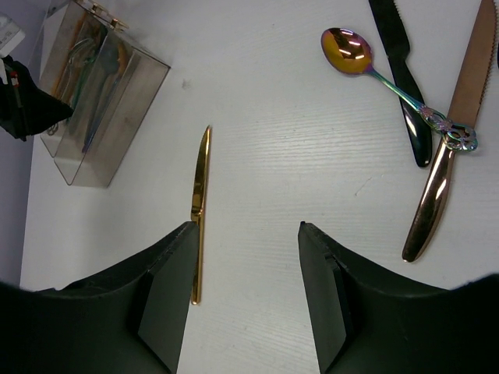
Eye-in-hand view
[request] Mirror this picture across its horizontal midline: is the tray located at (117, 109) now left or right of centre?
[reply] Left
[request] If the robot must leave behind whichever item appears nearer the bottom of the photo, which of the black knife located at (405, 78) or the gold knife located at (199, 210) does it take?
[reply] The black knife
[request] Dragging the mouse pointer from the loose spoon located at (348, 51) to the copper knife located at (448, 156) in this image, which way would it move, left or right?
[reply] Right
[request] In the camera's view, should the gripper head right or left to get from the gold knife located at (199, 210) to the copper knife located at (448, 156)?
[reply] Right
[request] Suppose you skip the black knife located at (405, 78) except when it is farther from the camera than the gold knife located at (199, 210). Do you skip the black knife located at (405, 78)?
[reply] Yes
